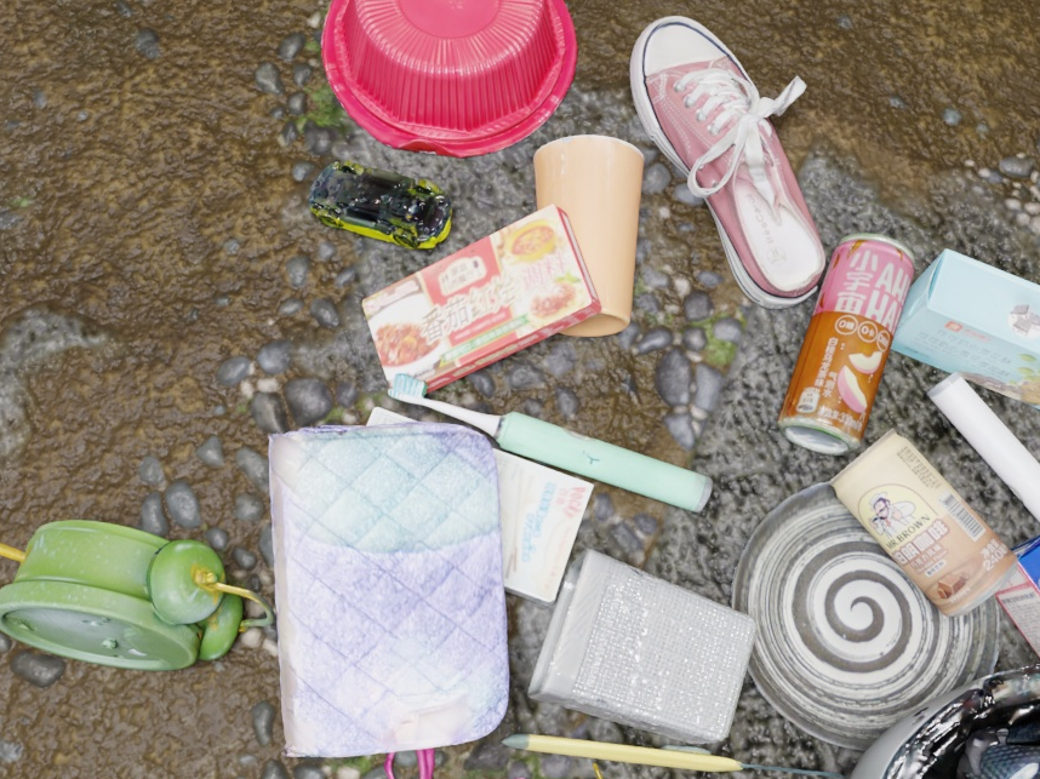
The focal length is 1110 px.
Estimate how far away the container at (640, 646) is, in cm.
68.4
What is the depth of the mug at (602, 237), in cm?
77.2
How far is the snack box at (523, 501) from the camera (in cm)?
73.2
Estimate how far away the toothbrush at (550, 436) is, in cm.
73.8
